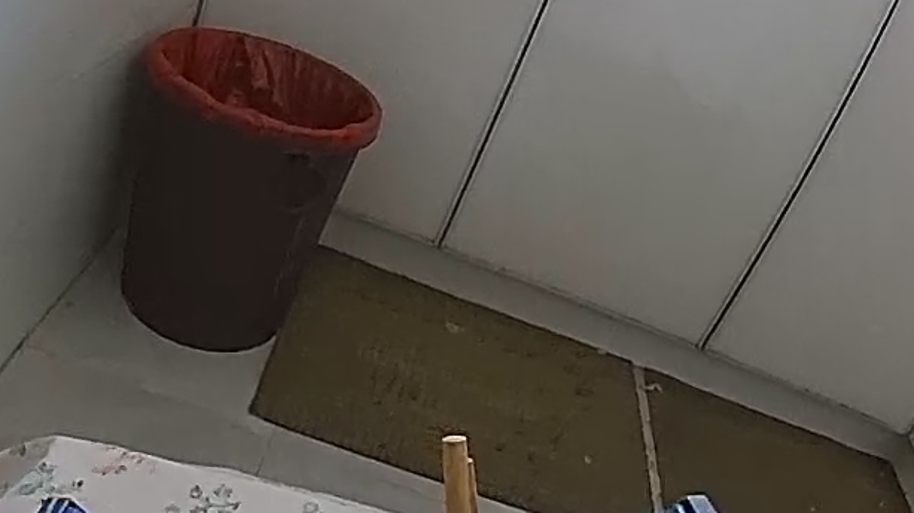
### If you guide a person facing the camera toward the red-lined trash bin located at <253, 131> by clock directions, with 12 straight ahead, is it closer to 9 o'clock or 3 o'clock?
3 o'clock

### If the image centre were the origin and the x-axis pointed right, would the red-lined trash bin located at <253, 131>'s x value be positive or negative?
Negative

